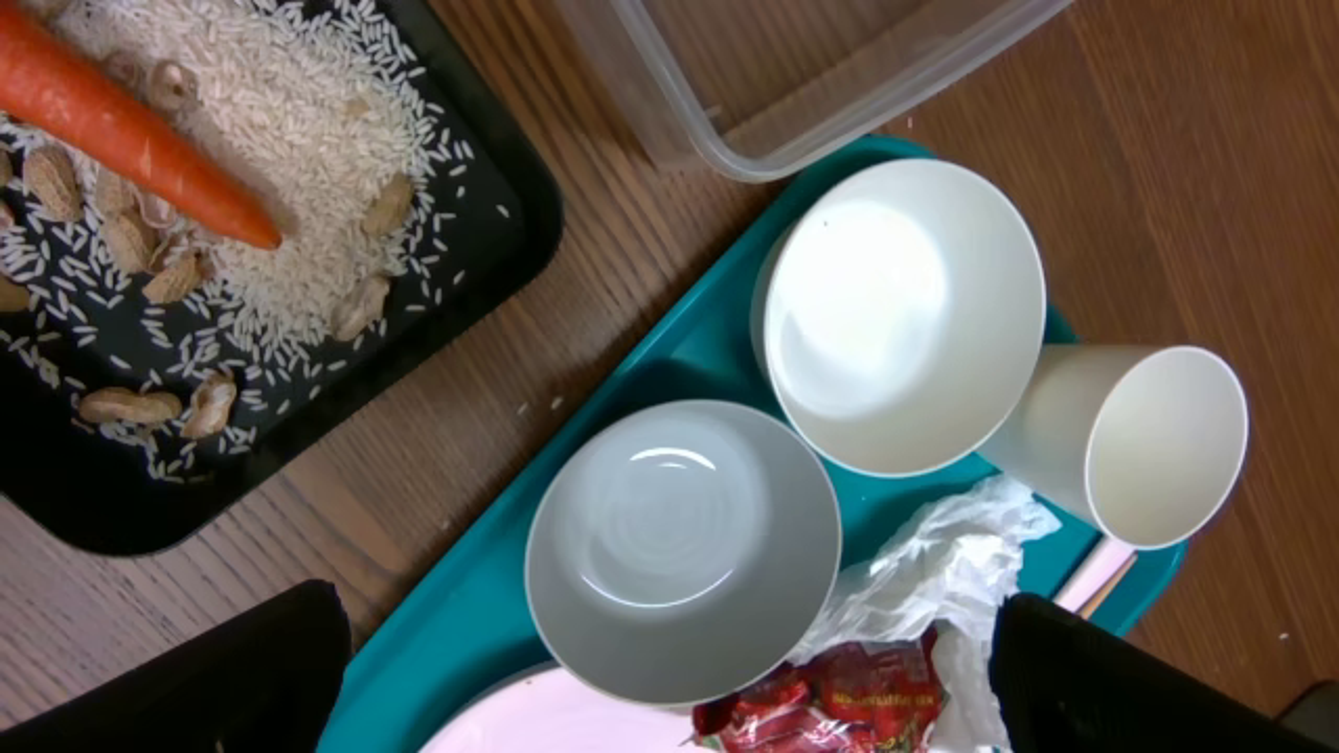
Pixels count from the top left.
Q: To line the carrot up vertically with the white cup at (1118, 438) in the picture, must the carrot slide to the right?
[a] no [b] yes
A: b
Q: Moving the center of a region of interest from the white cup over to the carrot, is the horizontal move to the right or left?
[a] left [b] right
A: a
Q: To keep a napkin apart from the black tray at (76, 482), which side of the photo, left or right, should it be placed on?
[a] right [b] left
A: a
Q: Which border of the image, left or right, is farther from the black tray at (76, 482)?
[a] left [b] right
A: b
